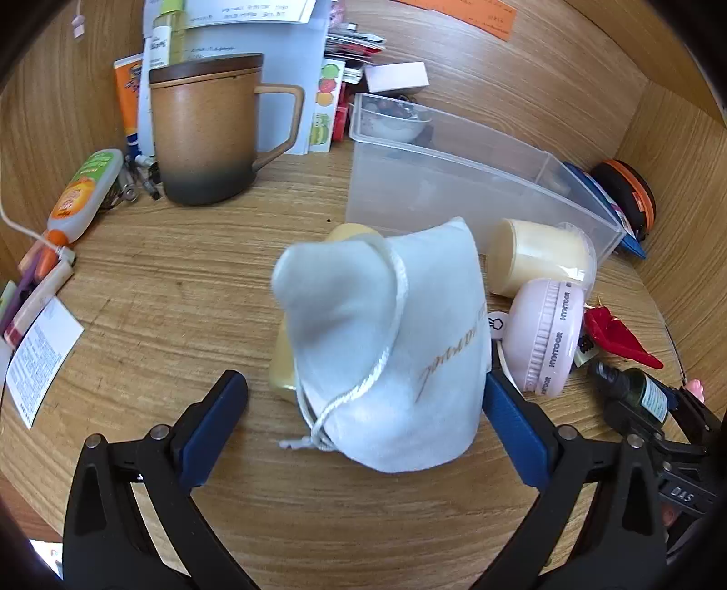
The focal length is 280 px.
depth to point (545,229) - 152 millimetres.
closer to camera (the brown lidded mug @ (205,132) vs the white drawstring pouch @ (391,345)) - The white drawstring pouch.
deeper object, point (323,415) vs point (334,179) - Point (334,179).
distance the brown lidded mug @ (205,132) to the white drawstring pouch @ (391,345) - 177 millimetres.
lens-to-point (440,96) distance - 318 millimetres.
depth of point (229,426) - 87 millimetres.
